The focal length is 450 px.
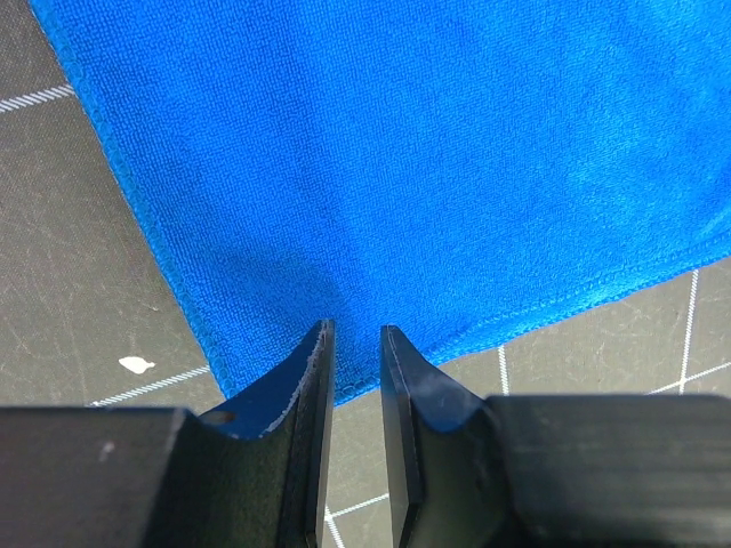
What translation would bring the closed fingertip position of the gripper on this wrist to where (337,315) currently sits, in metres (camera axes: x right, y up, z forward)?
(-0.008, 0.004, 0.019)

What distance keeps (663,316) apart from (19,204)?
0.929 feet

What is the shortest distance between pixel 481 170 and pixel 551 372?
0.392 ft

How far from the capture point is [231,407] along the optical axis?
7.9 centimetres

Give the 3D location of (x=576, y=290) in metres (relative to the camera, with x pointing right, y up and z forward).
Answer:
(0.091, -0.006, 0.194)

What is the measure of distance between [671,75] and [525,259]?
0.290ft

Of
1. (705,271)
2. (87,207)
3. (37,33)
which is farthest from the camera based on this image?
(705,271)

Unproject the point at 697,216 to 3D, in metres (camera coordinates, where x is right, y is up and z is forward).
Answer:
(0.145, 0.026, 0.194)

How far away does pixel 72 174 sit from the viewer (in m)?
0.14

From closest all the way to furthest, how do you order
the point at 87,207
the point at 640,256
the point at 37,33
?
the point at 37,33 < the point at 87,207 < the point at 640,256

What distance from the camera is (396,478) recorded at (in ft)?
0.28

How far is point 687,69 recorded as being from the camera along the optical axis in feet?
0.56

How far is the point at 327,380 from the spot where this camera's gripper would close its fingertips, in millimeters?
30

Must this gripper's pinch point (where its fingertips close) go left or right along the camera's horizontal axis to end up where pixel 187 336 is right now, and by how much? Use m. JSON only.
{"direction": "left", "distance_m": 0.066}

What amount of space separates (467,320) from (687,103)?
4.82 inches

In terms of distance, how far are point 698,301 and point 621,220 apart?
0.09 metres

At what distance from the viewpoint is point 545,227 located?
7.11 inches

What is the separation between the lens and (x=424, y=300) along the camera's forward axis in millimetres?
176

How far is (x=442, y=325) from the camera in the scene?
182 millimetres

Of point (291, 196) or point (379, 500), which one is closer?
point (291, 196)

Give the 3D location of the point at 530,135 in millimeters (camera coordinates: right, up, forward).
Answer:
(61, 52, 165)

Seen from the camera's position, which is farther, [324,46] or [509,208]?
[509,208]

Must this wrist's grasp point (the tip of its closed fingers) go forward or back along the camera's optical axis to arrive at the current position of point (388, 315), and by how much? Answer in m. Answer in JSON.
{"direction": "forward", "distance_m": 0.024}

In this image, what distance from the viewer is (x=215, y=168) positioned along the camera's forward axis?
0.14 metres

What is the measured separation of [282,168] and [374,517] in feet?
0.63

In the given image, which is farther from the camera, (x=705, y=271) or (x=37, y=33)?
(x=705, y=271)

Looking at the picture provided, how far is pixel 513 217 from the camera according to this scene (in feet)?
0.58
